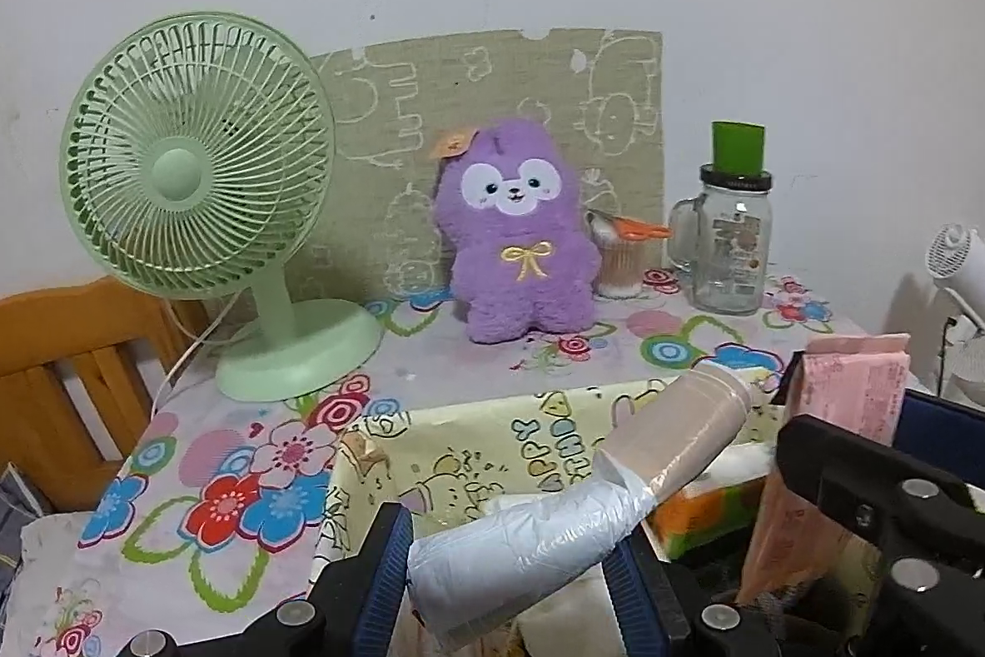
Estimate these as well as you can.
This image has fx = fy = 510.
[INFO] the purple plush toy est. width: 13 cm.
[INFO] camera proximity the green desk fan vs the packet: The packet.
[INFO] depth at the purple plush toy: 43 cm.
[INFO] distant one of the cotton-swab holder, the green cup: The cotton-swab holder.
[INFO] the orange tissue pack depth: 18 cm.
